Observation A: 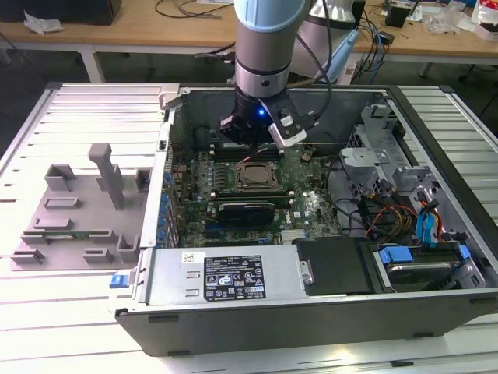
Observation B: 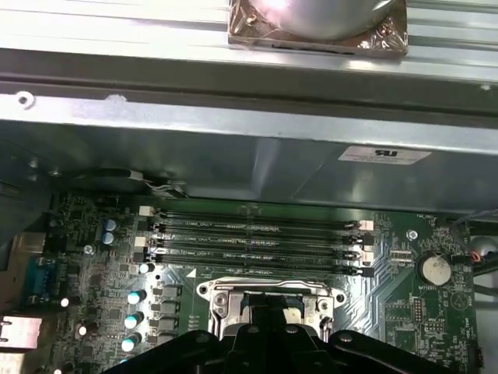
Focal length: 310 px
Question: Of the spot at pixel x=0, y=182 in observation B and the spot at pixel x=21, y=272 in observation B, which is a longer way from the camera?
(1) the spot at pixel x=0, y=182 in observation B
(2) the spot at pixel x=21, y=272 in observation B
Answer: (2)

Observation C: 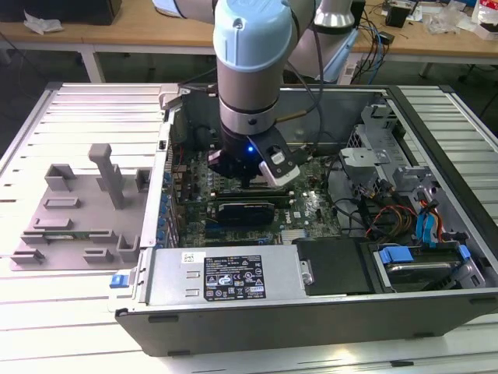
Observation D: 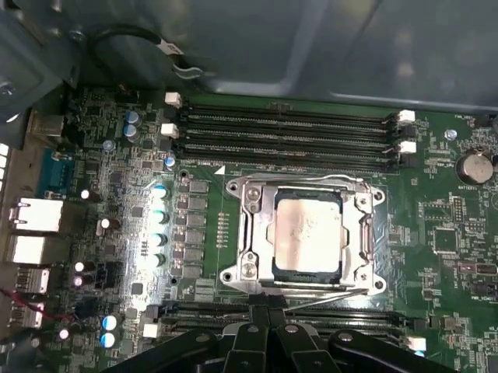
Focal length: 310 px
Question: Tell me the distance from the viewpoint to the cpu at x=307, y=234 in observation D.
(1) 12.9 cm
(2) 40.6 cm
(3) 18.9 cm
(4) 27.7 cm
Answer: (3)

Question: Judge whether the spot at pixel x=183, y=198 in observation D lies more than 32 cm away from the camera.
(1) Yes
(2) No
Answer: (2)

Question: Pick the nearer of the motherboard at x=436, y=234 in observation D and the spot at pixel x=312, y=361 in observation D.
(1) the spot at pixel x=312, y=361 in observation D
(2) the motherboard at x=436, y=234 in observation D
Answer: (1)

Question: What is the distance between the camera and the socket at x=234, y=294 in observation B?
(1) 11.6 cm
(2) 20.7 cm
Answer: (2)

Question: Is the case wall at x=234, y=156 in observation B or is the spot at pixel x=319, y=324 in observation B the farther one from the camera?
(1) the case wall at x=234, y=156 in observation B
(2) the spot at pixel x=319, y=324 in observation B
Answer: (2)

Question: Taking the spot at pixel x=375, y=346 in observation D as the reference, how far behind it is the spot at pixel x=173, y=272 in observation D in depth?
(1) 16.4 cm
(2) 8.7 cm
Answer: (2)

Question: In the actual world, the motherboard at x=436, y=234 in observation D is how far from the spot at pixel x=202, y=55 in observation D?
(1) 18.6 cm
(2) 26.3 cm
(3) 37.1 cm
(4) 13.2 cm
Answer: (1)

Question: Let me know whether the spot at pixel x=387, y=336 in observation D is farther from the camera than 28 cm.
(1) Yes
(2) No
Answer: (2)

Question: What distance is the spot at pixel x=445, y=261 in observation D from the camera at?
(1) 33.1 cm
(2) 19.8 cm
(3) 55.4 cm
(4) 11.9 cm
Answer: (2)

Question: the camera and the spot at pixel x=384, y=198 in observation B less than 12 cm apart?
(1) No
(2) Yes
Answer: (1)

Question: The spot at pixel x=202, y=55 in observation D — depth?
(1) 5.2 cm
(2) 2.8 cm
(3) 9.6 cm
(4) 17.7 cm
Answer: (4)

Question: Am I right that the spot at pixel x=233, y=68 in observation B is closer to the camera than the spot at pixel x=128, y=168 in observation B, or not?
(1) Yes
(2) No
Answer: (1)

